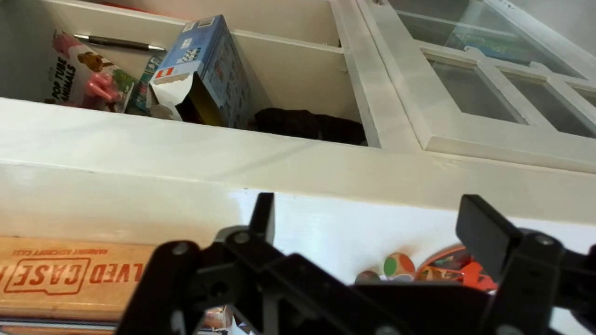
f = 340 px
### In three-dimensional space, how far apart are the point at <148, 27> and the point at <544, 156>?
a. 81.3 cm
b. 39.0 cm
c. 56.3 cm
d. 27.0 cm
c.

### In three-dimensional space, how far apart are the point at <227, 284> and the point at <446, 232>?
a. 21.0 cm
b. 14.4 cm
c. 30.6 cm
a.

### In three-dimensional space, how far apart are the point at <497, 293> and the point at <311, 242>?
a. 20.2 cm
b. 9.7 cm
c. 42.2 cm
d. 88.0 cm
a.

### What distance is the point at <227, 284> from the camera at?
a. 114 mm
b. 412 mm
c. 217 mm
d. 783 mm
a.

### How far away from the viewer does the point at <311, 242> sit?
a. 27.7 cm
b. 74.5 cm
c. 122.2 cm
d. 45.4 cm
a.

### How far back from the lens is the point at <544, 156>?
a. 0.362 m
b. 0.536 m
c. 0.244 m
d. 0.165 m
a.

